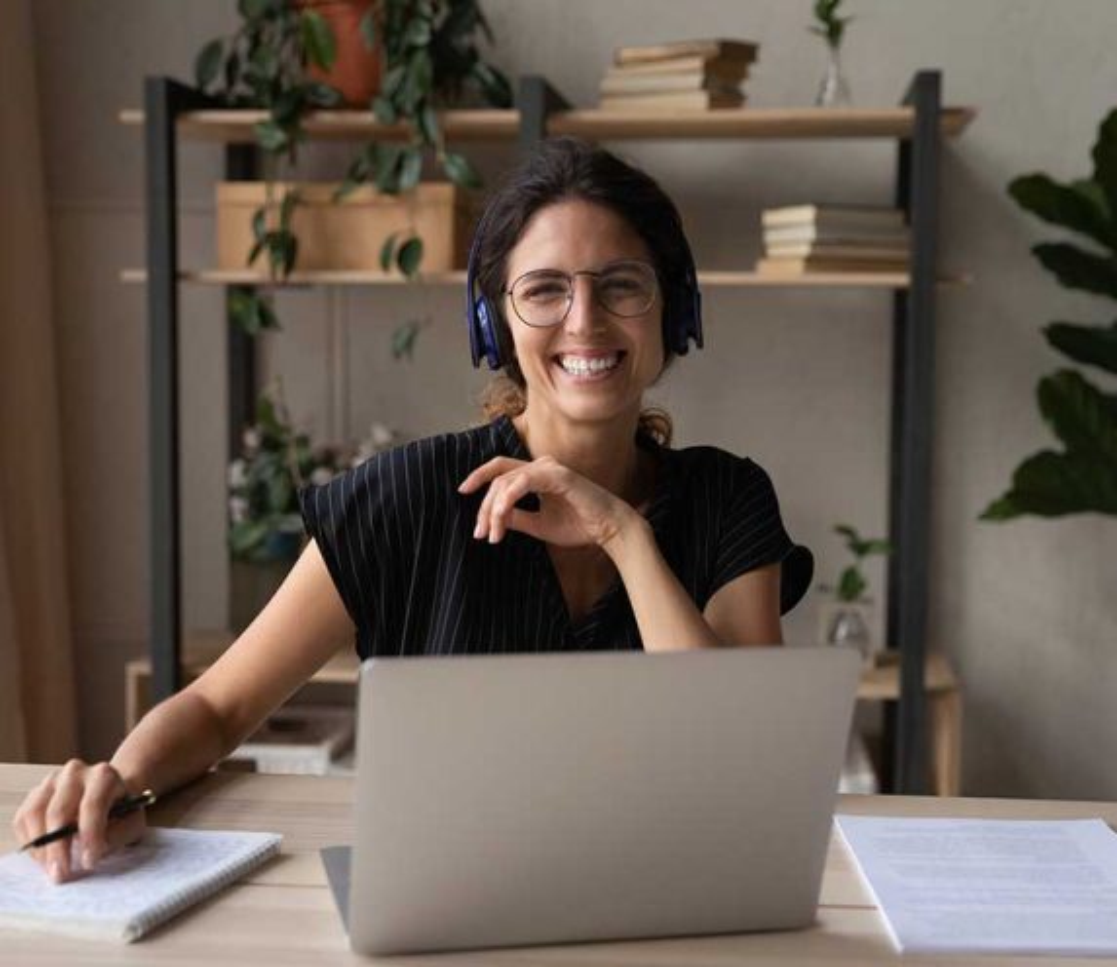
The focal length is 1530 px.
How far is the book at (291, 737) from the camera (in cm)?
317.8
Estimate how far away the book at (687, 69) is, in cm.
297.7
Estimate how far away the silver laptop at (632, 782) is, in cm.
99.3
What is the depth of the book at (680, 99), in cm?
297.5
